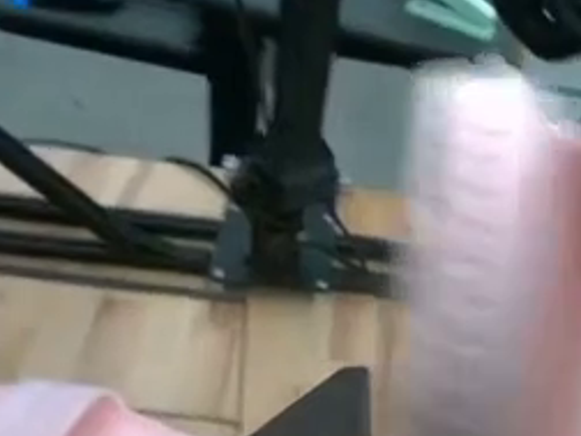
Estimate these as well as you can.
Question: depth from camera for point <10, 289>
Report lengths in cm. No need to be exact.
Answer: Somewhere near 80 centimeters.

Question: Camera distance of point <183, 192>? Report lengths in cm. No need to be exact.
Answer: That's 93 centimeters.

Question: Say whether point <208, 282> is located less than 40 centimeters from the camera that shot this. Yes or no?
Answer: no

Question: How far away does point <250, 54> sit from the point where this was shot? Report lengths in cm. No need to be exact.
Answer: Approximately 105 centimeters.

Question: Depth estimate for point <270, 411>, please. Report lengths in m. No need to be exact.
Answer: 0.70 meters, roughly.

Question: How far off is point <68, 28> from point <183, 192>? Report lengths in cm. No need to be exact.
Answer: Just about 32 centimeters.

